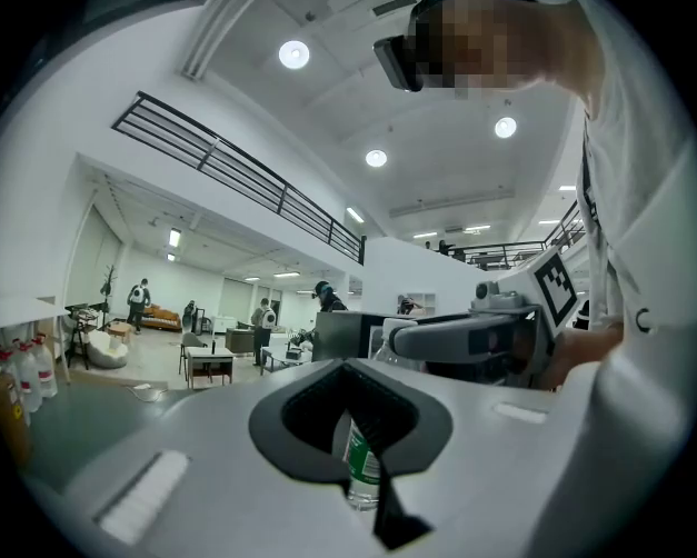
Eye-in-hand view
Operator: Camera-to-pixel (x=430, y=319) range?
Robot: ~0.18 m
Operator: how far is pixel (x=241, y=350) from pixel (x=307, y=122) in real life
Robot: ~6.36 m
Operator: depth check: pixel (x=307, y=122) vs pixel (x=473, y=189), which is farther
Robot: pixel (x=473, y=189)
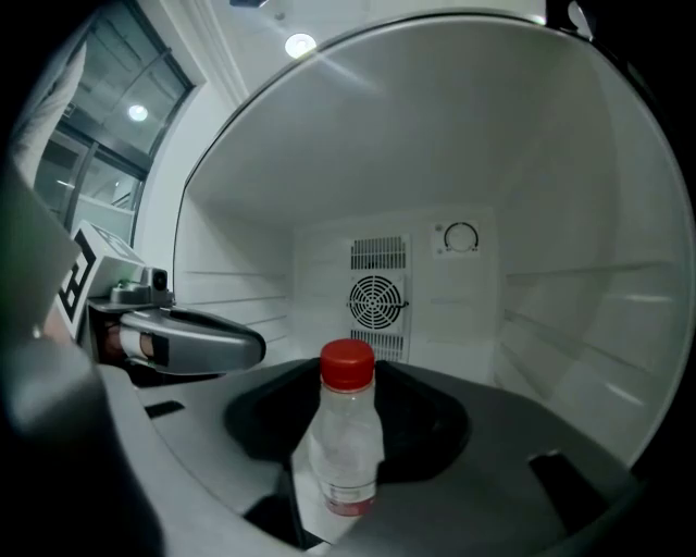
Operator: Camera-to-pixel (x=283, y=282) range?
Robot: ~0.31 m
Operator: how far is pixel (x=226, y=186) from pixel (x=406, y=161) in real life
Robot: ~0.20 m
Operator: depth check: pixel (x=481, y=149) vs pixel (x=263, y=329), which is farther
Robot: pixel (x=263, y=329)
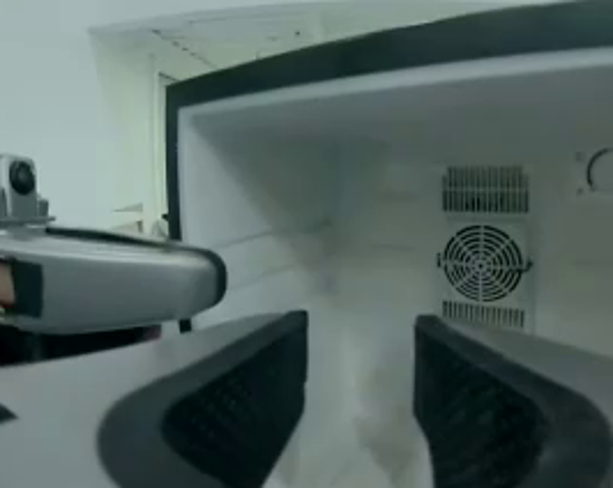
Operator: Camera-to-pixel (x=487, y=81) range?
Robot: ~0.12 m
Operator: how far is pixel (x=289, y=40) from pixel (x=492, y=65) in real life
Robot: ~4.35 m
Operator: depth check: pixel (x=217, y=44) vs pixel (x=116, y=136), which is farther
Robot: pixel (x=217, y=44)
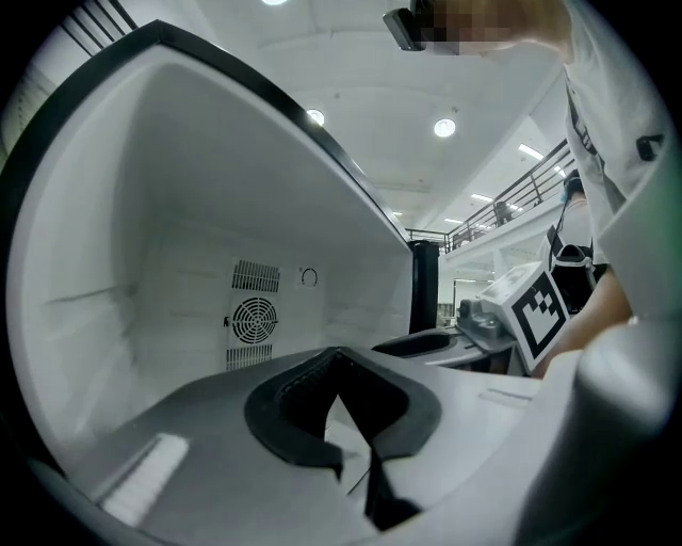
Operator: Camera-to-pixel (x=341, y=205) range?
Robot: ~0.15 m
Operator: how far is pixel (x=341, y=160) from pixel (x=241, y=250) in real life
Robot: ~0.22 m
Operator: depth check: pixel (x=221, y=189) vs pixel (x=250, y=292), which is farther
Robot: pixel (x=250, y=292)
